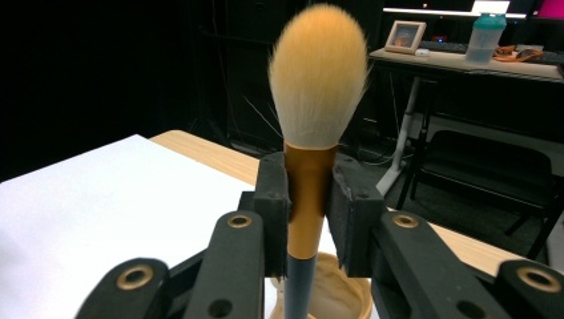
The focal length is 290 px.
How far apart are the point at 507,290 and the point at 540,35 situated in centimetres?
156.4

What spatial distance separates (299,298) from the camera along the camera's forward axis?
0.488 feet

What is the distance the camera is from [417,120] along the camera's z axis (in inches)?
60.33

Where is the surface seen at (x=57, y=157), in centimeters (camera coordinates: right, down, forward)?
(-90.5, -0.7, 116.2)

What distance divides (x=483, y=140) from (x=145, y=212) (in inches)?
48.48

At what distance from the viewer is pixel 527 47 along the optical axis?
1135 mm

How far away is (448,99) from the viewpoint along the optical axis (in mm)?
879

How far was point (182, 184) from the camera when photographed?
1.614 ft

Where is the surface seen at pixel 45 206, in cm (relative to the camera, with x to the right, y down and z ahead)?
(-35.5, 7.2, 43.2)

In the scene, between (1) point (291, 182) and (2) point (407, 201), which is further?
(2) point (407, 201)

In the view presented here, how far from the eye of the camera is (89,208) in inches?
17.04

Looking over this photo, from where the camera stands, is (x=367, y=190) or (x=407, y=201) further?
(x=407, y=201)

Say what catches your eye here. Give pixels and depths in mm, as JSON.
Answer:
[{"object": "makeup brush", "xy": [313, 133], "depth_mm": 84}]

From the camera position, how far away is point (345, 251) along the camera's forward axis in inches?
3.16

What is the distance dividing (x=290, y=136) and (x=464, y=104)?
954 millimetres

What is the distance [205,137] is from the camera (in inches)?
66.64

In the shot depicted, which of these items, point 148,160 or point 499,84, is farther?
point 499,84

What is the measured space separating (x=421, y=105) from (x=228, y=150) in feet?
4.02
